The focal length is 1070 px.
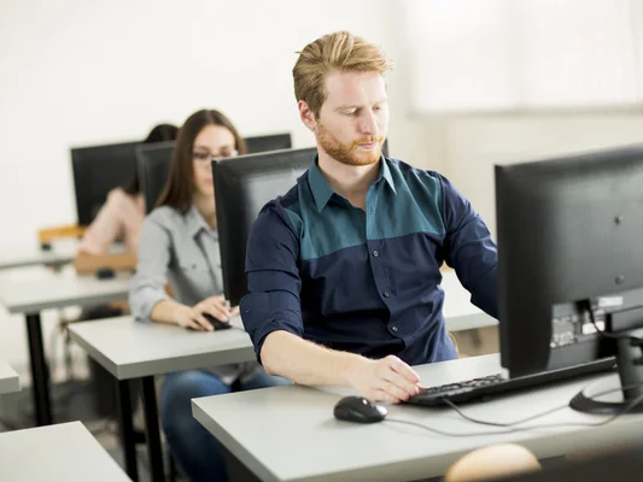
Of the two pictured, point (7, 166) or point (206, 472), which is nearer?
point (206, 472)

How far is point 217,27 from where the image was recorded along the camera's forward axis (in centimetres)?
628

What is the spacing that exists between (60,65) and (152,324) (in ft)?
11.2

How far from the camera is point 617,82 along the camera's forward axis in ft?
15.1

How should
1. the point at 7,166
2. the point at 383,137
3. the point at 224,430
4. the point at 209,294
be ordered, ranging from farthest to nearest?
the point at 7,166 > the point at 209,294 > the point at 383,137 > the point at 224,430

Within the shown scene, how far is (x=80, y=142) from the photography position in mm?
6056

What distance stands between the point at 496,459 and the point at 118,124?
4.82 metres

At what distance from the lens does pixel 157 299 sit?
297cm

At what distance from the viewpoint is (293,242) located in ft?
7.15

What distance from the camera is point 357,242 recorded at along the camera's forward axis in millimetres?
2197

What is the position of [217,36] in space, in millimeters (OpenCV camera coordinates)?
(-609, -1200, 6287)

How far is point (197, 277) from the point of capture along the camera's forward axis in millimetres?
3152

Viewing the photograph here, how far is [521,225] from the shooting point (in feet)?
5.29

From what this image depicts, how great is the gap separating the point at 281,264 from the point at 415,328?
0.32 metres

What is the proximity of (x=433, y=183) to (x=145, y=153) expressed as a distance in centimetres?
140

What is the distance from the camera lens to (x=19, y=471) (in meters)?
1.72

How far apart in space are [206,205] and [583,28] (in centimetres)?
237

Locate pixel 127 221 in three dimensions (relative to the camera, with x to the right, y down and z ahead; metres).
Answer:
(-0.78, -0.08, 4.31)

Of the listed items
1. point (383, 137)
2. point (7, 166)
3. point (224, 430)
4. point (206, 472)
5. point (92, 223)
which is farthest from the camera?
point (7, 166)

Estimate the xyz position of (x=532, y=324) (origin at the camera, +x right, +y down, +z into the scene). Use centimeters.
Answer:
(32, 13, 163)

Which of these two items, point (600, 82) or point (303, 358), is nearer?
point (303, 358)

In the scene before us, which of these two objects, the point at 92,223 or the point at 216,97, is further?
the point at 216,97

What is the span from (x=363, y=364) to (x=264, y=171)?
823mm
